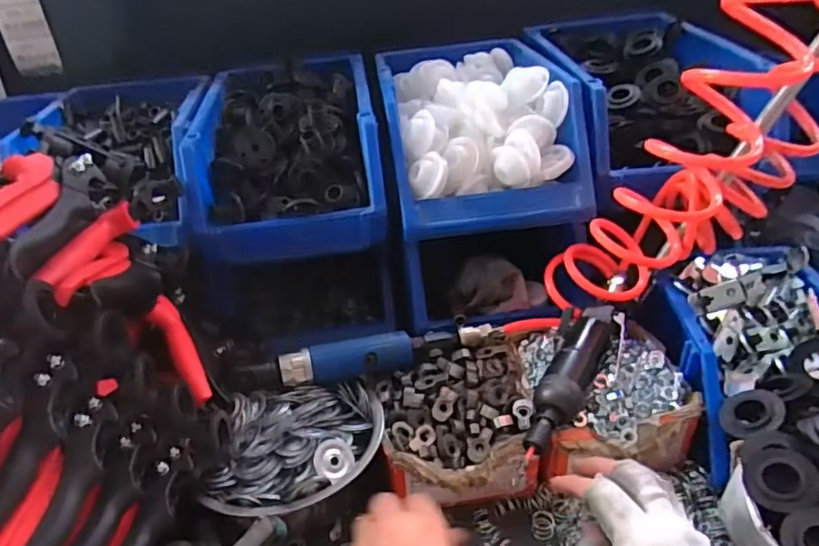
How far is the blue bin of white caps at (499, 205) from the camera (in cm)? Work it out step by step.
Edge pixels: (390, 148), (584, 125)
Real size across the line of sight ~ 23.3 cm
Size in pixels = sqrt((584 - 390)**2 + (148 - 125)**2) = 195 px
Focal length ~ 560 px
Depth = focal length * real size / size in pixels = 560 * 23.3 / 195 = 66.9 cm
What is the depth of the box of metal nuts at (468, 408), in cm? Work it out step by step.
Edge pixels: (458, 347), (458, 505)
Real size across the line of sight ~ 14.9 cm
Size in pixels = 505 - 347 = 158 px
Depth = focal length * real size / size in pixels = 560 * 14.9 / 158 = 52.8 cm
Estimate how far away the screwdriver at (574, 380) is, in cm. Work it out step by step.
Edge pixels: (594, 307), (538, 454)
Real size across the line of sight ~ 13.9 cm
Size in pixels = sqrt((594 - 538)**2 + (454 - 307)**2) = 157 px
Depth = focal length * real size / size in pixels = 560 * 13.9 / 157 = 49.6 cm
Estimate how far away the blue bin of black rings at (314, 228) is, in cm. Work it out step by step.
Edge pixels: (306, 59), (306, 257)
Real size across the line of sight ~ 23.7 cm
Size in pixels = 257 - 59 = 198 px
Depth = focal length * real size / size in pixels = 560 * 23.7 / 198 = 67.0 cm
